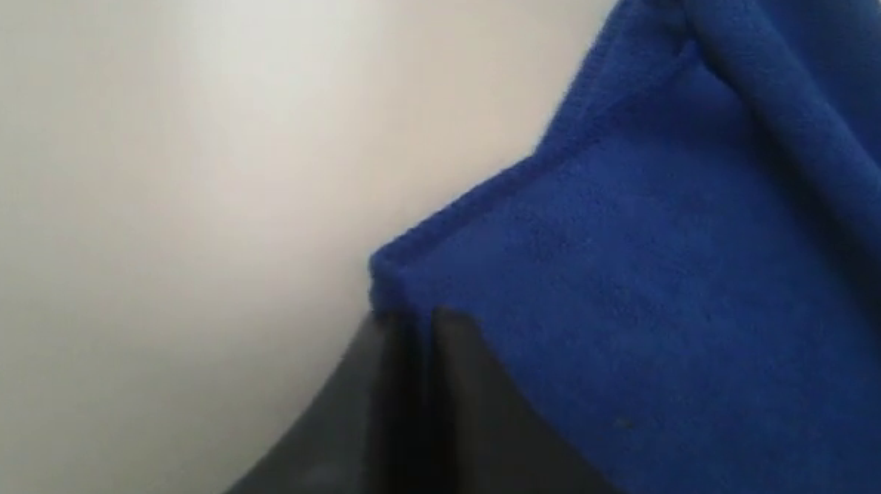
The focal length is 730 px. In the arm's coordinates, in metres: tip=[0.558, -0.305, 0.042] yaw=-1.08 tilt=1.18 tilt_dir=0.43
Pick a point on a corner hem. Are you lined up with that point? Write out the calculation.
Corner hem: pixel (385, 271)
Spot straight below the gripper: (397, 422)
Error right in the picture ~ -0.004 m
Error up in the picture ~ 0.034 m
Picture right, in the arm's axes = (cos(yaw), sin(yaw)) = (cos(-1.08), sin(-1.08)) = (0.471, -0.882)
Picture up, in the arm's axes = (-sin(yaw), cos(yaw)) = (0.882, 0.471)
Move = error right * picture right + error up * picture up = -0.004 * (0.471, -0.882) + 0.034 * (0.882, 0.471) = (0.028, 0.020) m
Target = tip + move = (0.558, -0.305) + (0.028, 0.020) = (0.586, -0.285) m
Distance to move = sqrt(0.028**2 + 0.020**2) = 0.034 m
Lined up (within 0.02 m)? 0.034 >= 0.02, so no
